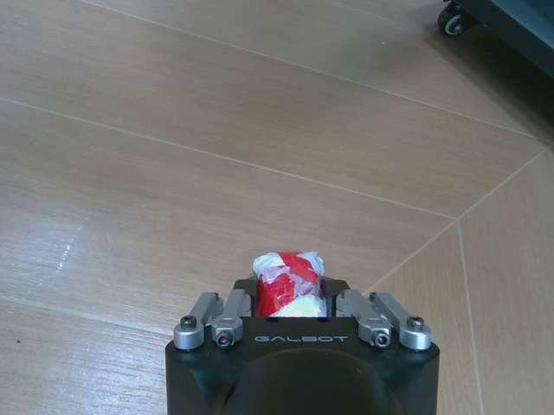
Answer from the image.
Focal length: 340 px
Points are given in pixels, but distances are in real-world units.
The distance separating the point at <59, 301> and the point at <334, 80> is roughly 31.6 cm.
In this photo, of the point at <334, 80> and the point at <479, 221>, the one closer to the camera is the point at <479, 221>.
Of the point at <201, 83> and the point at <197, 255>, nearest the camera position is the point at <197, 255>.
The distance between the camera and the point at <59, 301> comes out to 20.9 cm.
A straight line from the point at <201, 83> to the point at <197, 255> would be 17.0 cm long.
Looking through the camera, the point at <164, 75> is about 31.1 cm away.
The depth of the point at <328, 95> is 34.5 cm.
